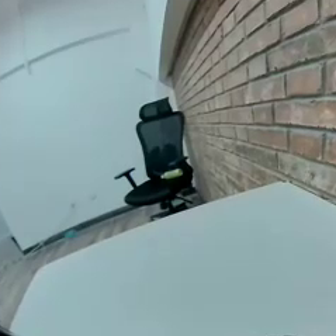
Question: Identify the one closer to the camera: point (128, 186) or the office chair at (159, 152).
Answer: The office chair at (159, 152).

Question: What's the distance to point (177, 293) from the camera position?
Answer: 9.0 inches.

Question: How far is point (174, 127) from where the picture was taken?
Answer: 78.8 inches.

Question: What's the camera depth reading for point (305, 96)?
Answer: 12.8 inches.

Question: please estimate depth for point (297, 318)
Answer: 5.1 inches.

